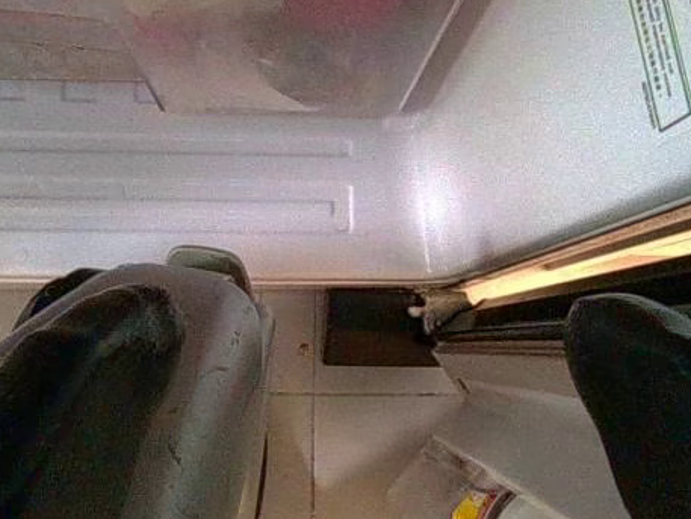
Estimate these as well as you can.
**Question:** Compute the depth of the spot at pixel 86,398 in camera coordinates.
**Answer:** Close to 7.0 cm.

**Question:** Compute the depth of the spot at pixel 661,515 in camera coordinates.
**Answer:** Close to 8.0 cm.

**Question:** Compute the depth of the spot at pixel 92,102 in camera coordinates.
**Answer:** Close to 40.5 cm.

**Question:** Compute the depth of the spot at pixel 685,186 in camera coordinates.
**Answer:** Close to 17.2 cm.

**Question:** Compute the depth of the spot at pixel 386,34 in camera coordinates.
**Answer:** Close to 32.2 cm.

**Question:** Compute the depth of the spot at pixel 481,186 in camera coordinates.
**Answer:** Close to 33.9 cm.

